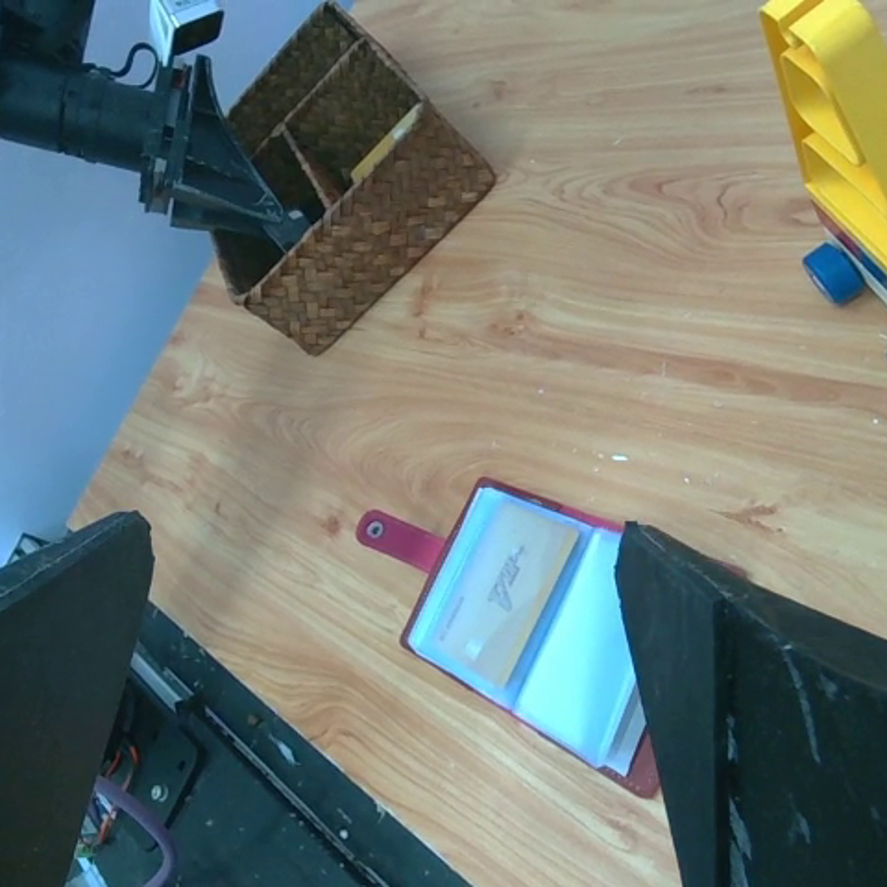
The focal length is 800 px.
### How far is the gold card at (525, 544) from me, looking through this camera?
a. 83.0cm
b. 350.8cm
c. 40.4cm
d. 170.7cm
c

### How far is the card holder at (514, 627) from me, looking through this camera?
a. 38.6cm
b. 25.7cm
a

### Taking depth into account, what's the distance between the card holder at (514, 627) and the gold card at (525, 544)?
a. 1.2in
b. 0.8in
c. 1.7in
c

